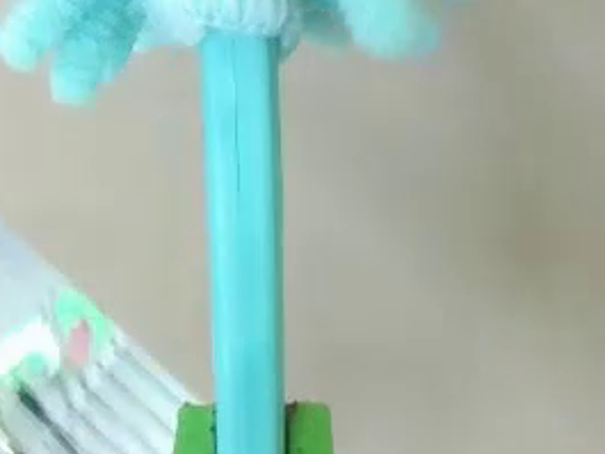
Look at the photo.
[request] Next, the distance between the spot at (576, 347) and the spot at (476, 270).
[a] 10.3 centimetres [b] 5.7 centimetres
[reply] b
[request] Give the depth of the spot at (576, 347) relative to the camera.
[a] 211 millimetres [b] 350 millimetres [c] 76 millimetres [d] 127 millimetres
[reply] b
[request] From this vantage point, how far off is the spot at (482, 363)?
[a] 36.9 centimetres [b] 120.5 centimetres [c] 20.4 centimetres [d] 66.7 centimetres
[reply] a
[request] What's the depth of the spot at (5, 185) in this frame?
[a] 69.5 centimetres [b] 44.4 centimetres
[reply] b
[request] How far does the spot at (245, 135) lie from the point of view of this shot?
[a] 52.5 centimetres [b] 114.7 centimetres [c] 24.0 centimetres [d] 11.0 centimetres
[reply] d
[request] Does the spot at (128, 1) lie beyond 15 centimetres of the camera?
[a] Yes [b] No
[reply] b
